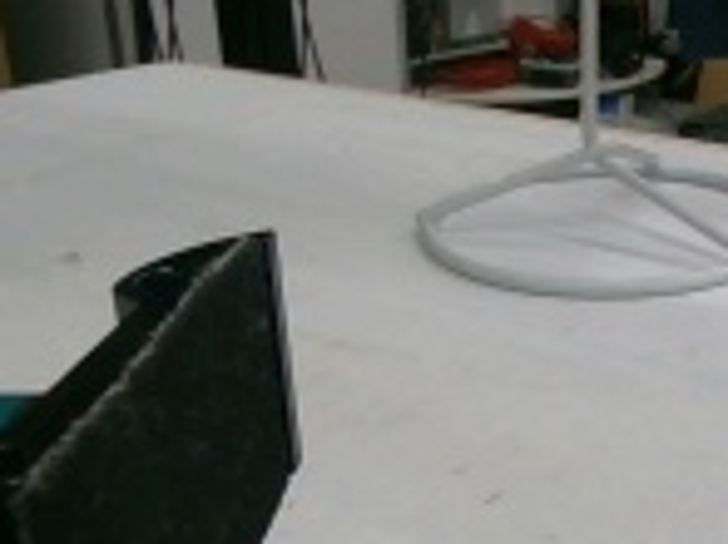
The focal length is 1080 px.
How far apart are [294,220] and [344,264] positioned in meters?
0.057

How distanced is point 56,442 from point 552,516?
0.175m

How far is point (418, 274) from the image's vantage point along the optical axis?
0.369m

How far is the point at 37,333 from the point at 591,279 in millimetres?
169

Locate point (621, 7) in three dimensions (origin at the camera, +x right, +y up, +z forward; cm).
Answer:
(81.5, 84.8, 333.4)

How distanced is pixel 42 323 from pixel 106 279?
3.6cm

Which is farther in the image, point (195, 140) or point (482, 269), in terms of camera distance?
point (195, 140)

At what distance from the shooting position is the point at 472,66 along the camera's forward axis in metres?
3.087

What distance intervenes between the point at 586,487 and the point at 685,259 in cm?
14.2

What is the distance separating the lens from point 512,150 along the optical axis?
50.1cm

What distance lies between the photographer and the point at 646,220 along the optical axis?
39.8cm

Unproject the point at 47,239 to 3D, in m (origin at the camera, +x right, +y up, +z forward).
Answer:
(-0.113, 0.012, 0.436)

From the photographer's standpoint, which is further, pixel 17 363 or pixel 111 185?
pixel 111 185

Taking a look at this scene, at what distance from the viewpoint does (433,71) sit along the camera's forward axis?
3.079m

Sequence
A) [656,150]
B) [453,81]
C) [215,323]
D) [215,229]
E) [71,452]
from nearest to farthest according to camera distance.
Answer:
1. [71,452]
2. [215,323]
3. [215,229]
4. [656,150]
5. [453,81]

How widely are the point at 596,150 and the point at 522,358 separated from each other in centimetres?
16.9

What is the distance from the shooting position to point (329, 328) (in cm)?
33.3

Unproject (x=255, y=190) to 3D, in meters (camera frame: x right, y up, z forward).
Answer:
(-0.043, 0.035, 0.476)

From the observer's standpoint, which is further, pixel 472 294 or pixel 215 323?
pixel 472 294

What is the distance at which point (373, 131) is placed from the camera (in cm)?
56.0

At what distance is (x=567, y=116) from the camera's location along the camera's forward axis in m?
2.988

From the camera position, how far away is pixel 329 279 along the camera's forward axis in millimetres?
371

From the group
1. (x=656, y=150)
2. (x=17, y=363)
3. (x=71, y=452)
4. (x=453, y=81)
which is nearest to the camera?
(x=71, y=452)
